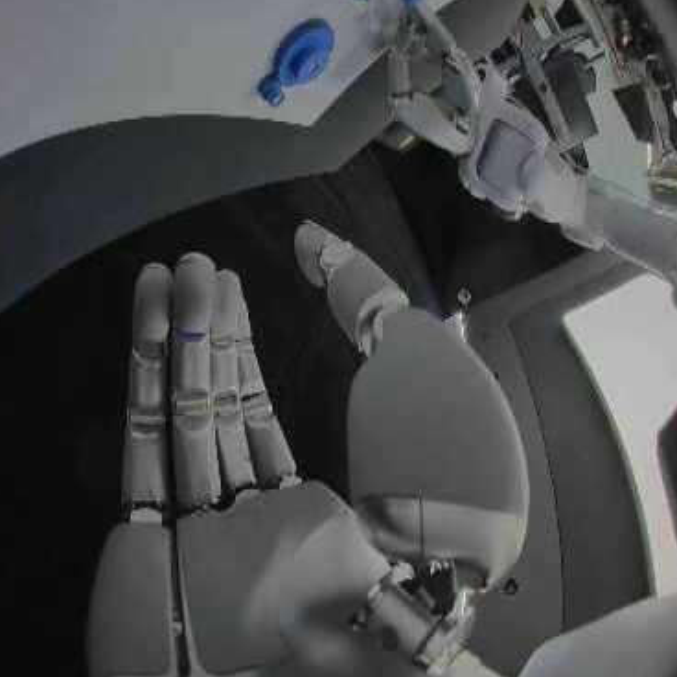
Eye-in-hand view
- From the camera's point of view, which is nearer: the spot at x=313, y=70 or the spot at x=230, y=85?
- The nearer one is the spot at x=230, y=85.
- How much distance separates the camera from the spot at x=129, y=166? Roughly is fine.
- That's 14 centimetres.
- What's the range from the camera to the spot at x=308, y=76? Roughly is fine.
- Roughly 18 centimetres.
